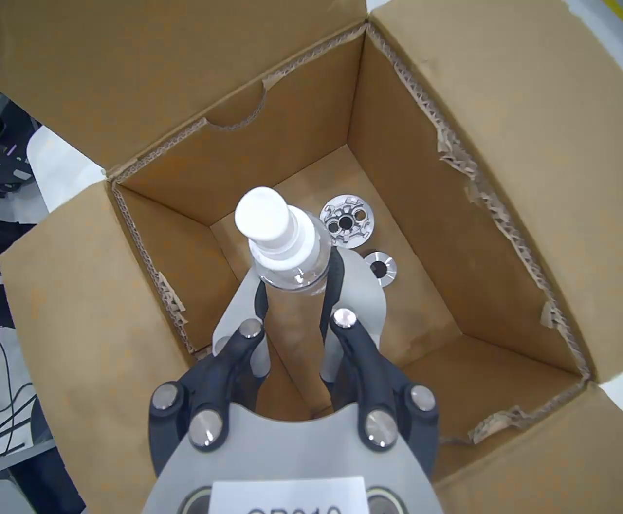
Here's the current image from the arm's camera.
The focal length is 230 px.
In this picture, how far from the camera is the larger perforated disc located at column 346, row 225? 25.6 centimetres.
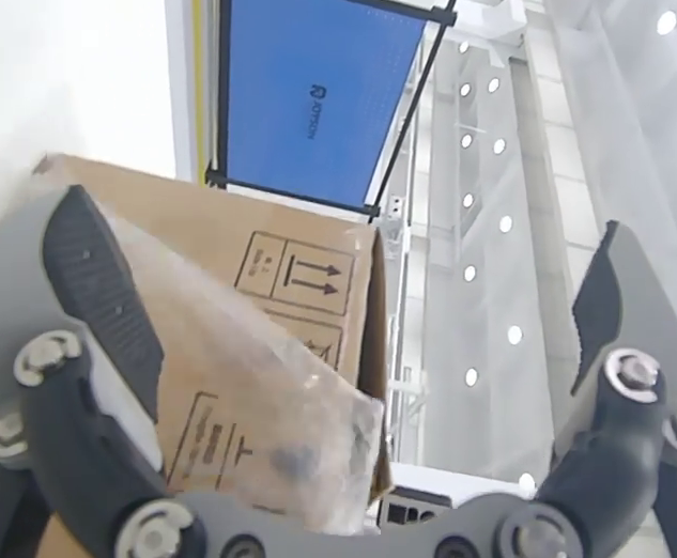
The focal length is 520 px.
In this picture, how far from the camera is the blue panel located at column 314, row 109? 278.4 centimetres.
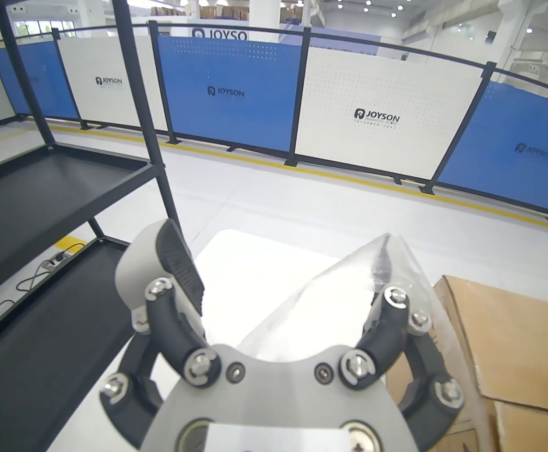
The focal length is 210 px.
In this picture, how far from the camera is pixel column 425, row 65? 153.7 centimetres.
